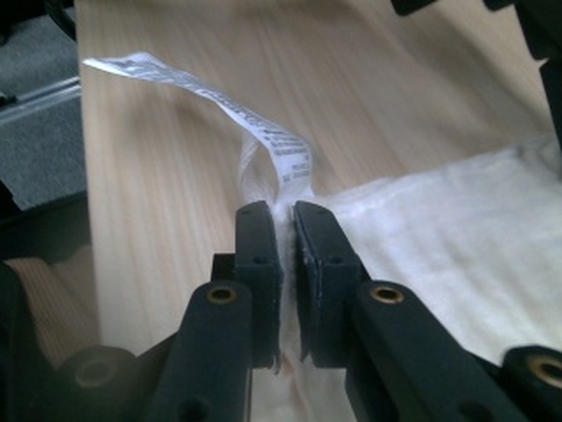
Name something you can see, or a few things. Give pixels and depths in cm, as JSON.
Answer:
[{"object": "towel", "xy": [473, 245], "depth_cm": 11.9}, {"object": "printed label", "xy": [227, 101], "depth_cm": 14.3}]

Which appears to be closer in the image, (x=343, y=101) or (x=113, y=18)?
(x=343, y=101)

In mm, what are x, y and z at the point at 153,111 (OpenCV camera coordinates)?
(-54, -42, 156)

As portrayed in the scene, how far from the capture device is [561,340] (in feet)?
0.345

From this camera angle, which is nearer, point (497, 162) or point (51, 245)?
point (497, 162)

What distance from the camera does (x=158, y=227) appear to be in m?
0.129

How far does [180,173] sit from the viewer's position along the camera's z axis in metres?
0.140

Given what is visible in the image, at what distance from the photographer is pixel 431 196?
0.128 metres

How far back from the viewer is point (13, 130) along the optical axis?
106.5 cm

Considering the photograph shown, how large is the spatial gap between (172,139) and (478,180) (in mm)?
110

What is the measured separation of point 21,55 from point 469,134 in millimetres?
1531

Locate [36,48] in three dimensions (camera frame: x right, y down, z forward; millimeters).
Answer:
(-845, -562, 1238)

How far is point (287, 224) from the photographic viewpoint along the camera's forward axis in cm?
10.3

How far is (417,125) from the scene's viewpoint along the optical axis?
14.2 centimetres

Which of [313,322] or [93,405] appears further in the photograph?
[313,322]

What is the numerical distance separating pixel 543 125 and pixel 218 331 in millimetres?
135

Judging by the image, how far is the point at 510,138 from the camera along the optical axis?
0.136m

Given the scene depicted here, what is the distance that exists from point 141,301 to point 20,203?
1.047 m
